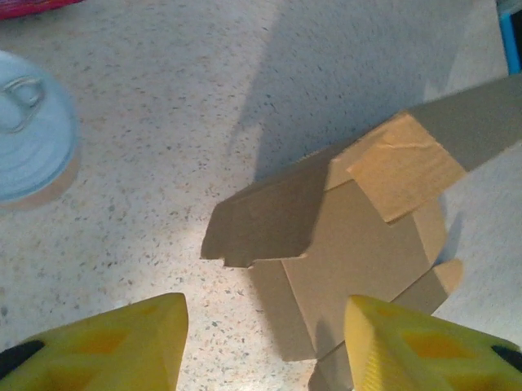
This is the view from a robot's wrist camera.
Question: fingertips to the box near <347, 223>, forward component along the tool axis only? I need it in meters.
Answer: 0.208 m from the fingertips.

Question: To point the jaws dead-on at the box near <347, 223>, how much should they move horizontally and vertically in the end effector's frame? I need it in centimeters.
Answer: Shift 8.2 cm right and 10.0 cm down.

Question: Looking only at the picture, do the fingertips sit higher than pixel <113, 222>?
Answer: No.

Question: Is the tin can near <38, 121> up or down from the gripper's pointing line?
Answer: It's up.

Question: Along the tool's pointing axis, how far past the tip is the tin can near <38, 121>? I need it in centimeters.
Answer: Close to 8.9 cm.

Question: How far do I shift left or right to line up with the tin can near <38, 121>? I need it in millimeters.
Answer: 115 mm left, more or less.

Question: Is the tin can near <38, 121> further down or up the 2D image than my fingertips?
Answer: The tin can near <38, 121> is further up in the 2D image.

